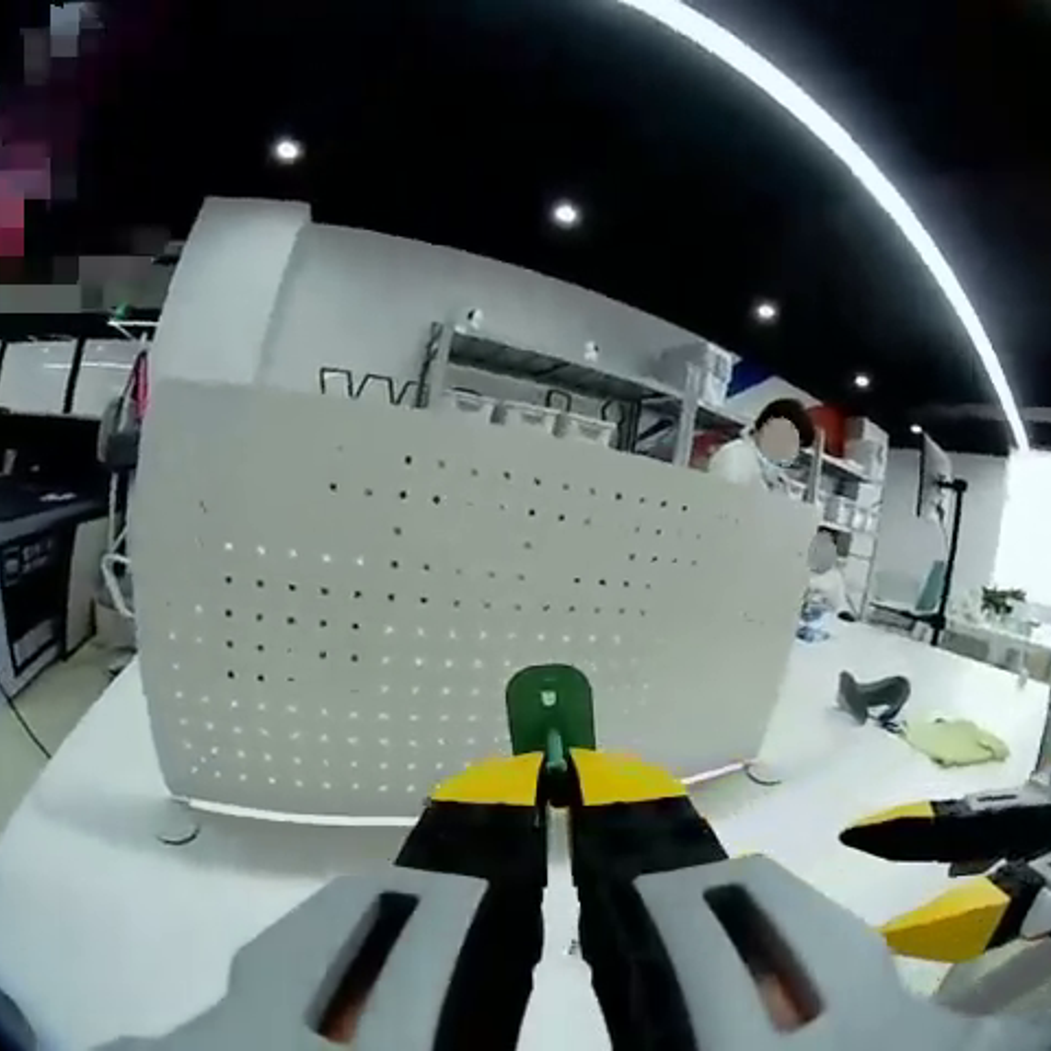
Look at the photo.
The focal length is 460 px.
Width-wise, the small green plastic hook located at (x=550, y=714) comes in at 24 millimeters.
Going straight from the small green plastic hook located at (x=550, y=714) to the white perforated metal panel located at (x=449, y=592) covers 247 millimeters.
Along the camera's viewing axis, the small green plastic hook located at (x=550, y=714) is 120 millimeters out.
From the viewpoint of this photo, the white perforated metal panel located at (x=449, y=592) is 354 millimeters away.
